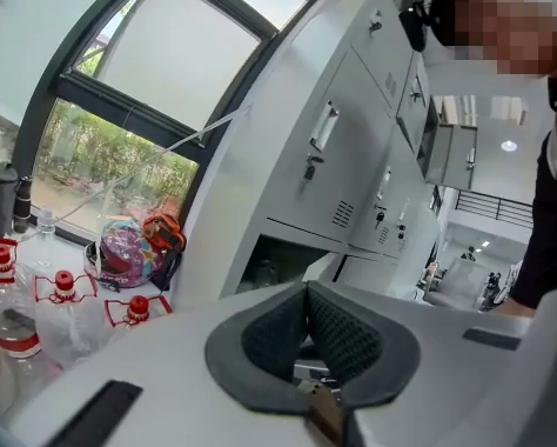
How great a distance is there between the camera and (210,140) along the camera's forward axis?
32.59 inches

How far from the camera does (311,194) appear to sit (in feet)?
1.19

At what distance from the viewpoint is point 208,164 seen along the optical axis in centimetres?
86.0

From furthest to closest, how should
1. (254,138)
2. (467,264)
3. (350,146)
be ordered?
(467,264)
(254,138)
(350,146)

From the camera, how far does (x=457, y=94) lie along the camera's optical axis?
90.9 cm

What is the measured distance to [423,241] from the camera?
92.9 cm

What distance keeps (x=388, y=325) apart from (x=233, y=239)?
31.4 cm

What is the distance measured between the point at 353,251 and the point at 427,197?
2.545 feet

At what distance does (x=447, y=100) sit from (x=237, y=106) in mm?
4967

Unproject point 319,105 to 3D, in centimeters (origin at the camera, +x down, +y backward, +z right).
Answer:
(-23.5, -29.8, 7.5)

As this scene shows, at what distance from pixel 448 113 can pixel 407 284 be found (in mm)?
4903

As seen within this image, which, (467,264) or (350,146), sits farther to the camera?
(467,264)

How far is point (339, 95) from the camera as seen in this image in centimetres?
31.1

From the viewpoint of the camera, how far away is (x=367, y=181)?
1.481ft

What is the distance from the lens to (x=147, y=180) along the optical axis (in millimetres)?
807

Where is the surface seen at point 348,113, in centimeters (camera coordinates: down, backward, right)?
(-25.5, -34.1, 15.8)

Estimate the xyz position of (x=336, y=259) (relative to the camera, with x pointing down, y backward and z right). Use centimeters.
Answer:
(10.5, -48.4, 16.2)

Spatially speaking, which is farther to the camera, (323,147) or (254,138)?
(254,138)

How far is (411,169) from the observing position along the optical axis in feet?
1.99

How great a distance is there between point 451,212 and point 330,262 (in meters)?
6.82

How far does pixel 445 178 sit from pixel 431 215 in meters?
0.29

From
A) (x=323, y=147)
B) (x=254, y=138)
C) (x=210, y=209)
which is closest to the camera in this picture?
(x=323, y=147)
